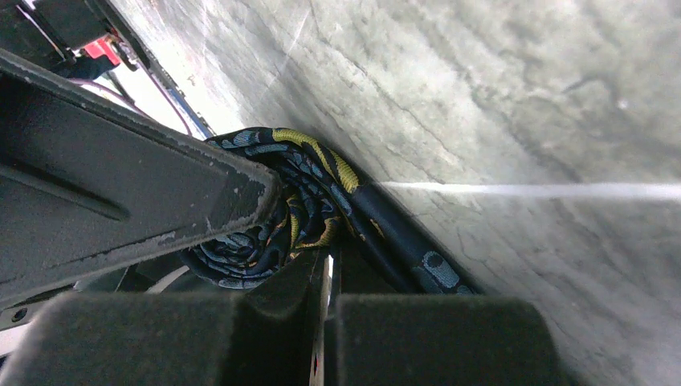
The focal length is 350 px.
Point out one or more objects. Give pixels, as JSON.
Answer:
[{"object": "tie roll", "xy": [265, 232]}]

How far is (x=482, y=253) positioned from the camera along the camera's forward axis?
74mm

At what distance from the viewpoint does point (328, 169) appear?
10.5 cm

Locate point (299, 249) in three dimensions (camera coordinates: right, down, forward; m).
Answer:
(-0.015, 0.019, 0.115)

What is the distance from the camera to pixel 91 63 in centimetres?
49.5

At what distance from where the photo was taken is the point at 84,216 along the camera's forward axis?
0.083 meters

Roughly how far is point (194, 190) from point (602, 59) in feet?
0.265

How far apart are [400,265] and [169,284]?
0.449 ft

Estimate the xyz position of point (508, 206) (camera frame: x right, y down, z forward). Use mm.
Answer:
(27, 2, 57)

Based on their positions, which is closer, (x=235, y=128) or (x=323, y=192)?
(x=323, y=192)

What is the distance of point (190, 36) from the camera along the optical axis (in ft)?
0.553

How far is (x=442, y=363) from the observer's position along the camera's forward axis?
29 millimetres

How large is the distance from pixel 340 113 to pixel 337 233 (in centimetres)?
4.5

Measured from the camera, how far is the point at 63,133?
8.4 centimetres

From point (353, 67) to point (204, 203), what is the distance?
0.047 meters

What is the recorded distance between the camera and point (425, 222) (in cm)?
8.7

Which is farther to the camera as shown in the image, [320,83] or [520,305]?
[320,83]

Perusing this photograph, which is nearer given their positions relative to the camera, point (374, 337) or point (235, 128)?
point (374, 337)
